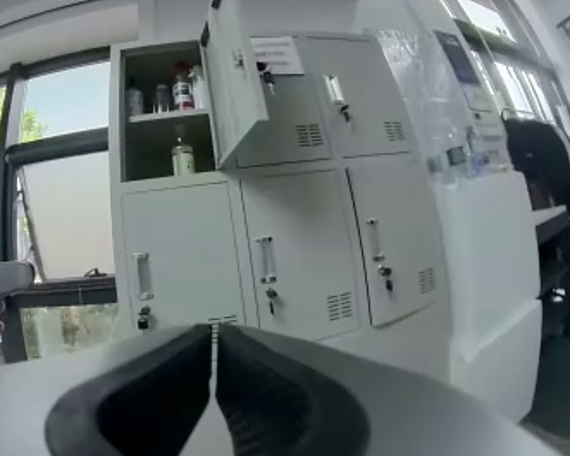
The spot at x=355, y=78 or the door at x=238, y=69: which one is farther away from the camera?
spot at x=355, y=78
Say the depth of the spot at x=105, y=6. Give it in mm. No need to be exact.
909
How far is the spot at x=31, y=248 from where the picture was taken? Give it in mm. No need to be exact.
1090
